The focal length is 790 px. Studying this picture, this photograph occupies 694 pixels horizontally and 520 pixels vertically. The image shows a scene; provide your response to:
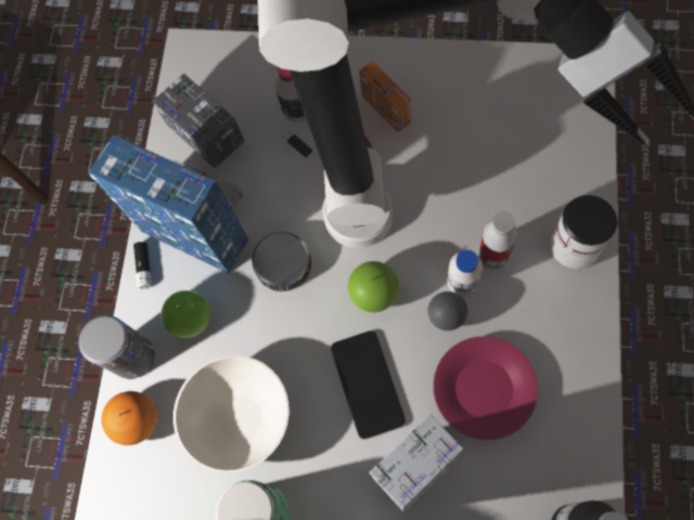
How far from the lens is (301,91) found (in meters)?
0.817

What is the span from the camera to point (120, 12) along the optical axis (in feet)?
7.522

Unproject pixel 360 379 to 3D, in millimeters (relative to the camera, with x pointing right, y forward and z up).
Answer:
(19, 1116, -169)

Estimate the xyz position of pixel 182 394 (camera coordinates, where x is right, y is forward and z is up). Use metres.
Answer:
(-0.223, 1.082, -0.184)

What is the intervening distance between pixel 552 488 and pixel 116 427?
590 millimetres

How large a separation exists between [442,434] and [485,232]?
297 mm

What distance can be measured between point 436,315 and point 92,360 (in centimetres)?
46.3

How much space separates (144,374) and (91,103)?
1.280m

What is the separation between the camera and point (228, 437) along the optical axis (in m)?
1.109

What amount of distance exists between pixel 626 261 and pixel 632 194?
0.604 ft

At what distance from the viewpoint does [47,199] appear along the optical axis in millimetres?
2105

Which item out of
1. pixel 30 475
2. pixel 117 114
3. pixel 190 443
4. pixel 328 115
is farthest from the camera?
pixel 117 114

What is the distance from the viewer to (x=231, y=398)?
1.126 m

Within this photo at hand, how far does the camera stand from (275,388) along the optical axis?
109.6cm

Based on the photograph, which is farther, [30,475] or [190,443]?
[30,475]

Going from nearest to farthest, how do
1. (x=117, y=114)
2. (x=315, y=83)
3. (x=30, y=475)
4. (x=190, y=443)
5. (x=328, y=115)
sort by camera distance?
(x=315, y=83)
(x=328, y=115)
(x=190, y=443)
(x=30, y=475)
(x=117, y=114)

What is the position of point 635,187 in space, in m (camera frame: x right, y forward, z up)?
(0.739, 1.997, 0.184)

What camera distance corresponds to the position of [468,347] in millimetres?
1112

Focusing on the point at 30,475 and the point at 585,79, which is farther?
the point at 30,475

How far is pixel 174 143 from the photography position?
127.1 cm

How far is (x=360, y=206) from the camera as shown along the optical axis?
1.058m

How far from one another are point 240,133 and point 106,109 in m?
1.097
